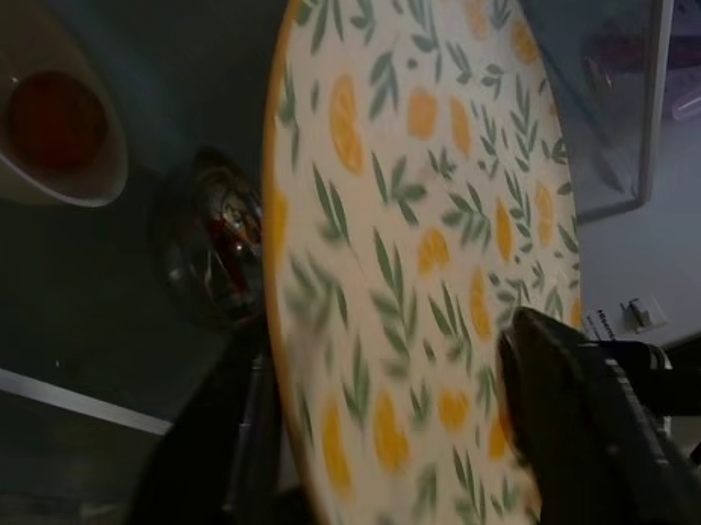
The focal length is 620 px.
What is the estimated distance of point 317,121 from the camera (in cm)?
10.3

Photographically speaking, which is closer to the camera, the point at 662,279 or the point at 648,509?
the point at 648,509

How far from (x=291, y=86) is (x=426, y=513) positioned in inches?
3.20

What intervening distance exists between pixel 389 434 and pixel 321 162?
5.0 centimetres

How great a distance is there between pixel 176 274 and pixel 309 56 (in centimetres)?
44.4

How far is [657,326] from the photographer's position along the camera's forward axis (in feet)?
1.69

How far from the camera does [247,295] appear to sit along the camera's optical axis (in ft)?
1.80

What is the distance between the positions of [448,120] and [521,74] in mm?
56

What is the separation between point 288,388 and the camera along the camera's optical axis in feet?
0.28

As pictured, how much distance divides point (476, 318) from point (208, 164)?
439mm

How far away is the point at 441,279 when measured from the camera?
136 millimetres

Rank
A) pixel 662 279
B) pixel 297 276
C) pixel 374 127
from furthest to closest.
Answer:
pixel 662 279 → pixel 374 127 → pixel 297 276

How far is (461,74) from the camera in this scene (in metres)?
0.16

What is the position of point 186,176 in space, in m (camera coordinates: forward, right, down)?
(0.535, -0.141, -0.075)

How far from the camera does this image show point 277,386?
0.09 meters

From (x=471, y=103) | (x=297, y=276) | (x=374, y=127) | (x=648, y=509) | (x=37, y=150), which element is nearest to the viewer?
(x=648, y=509)

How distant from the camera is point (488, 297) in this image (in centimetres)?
15.3

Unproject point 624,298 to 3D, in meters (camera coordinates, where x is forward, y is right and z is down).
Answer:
(0.533, 0.242, 0.032)

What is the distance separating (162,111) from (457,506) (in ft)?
1.49

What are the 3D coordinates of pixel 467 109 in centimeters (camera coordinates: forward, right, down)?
(15.9, 3.1, -4.0)

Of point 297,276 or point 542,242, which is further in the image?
point 542,242

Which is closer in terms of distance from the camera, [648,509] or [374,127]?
[648,509]

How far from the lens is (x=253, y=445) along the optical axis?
0.245 ft
